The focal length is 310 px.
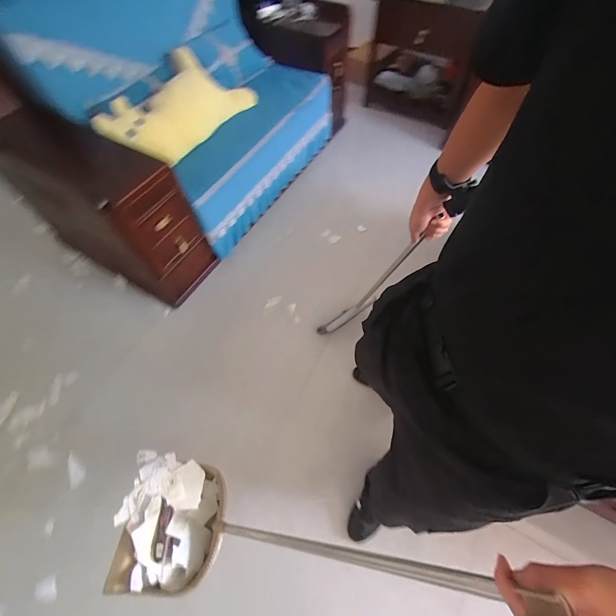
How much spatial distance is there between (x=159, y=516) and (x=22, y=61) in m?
1.640

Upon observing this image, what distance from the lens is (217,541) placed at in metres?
0.756

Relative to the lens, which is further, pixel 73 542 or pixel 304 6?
pixel 304 6

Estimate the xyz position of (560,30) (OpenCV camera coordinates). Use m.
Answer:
(0.231, -0.254, 0.280)

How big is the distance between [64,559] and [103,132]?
170.0cm

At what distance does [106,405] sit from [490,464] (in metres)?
1.549

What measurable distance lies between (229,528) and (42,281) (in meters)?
1.383

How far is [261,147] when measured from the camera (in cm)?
149.4

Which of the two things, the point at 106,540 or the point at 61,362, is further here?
the point at 61,362

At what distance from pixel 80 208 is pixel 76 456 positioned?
3.433 ft

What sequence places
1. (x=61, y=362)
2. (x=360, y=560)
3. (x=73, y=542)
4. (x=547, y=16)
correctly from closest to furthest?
(x=547, y=16), (x=360, y=560), (x=73, y=542), (x=61, y=362)

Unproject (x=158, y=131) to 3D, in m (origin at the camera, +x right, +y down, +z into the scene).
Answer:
(-0.690, -0.814, 1.417)

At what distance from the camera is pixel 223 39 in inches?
63.36

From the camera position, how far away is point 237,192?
4.940 feet

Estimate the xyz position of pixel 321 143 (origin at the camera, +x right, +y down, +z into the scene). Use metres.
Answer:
(0.085, -1.065, 1.989)

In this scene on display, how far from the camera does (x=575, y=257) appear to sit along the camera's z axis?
1.030 ft

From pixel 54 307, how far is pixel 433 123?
252.1 centimetres

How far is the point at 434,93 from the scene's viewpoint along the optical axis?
2.245 meters

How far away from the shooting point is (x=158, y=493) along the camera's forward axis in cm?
78.3

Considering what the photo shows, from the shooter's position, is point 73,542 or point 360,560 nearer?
point 360,560

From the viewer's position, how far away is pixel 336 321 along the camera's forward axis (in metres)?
1.401

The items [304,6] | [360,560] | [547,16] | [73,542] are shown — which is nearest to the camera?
[547,16]

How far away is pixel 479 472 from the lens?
1.140 feet
